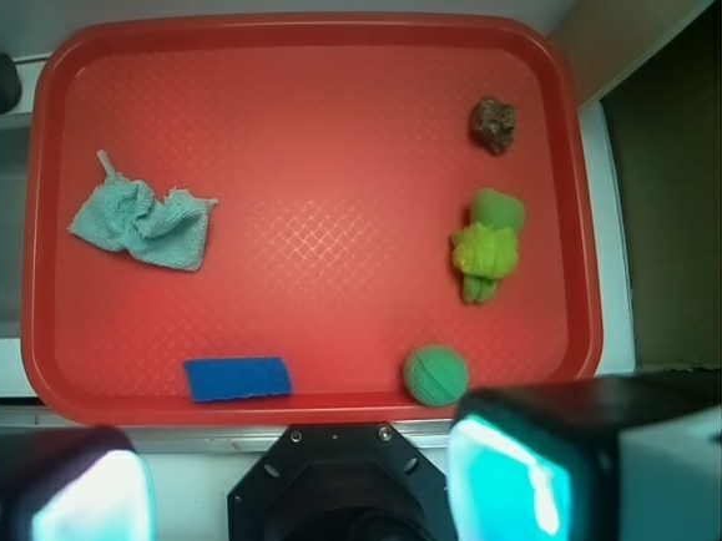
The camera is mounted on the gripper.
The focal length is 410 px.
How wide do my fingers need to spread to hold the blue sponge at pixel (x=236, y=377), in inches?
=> About 1.1 in.
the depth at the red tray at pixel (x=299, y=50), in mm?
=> About 319 mm.
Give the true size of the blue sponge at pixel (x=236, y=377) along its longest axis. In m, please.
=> About 0.070 m.
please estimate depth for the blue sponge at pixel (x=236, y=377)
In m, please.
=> About 0.281 m.
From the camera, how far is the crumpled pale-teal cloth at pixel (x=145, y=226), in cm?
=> About 29.0 cm.
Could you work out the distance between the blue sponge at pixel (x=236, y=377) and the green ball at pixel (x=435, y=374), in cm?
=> About 13.1 cm.
